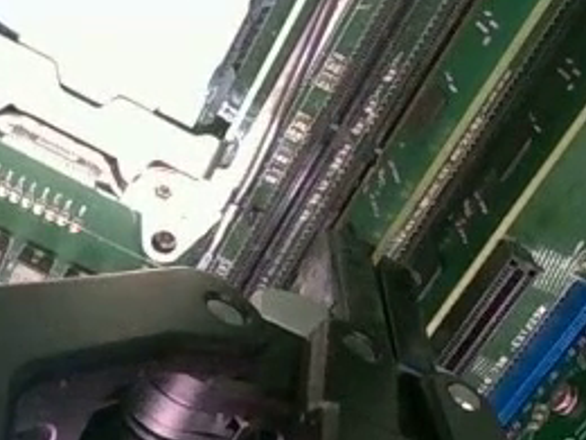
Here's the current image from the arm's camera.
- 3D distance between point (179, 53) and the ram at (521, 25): 6.3 centimeters
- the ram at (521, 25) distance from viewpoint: 16.0 centimeters
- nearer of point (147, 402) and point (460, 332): Point (147, 402)
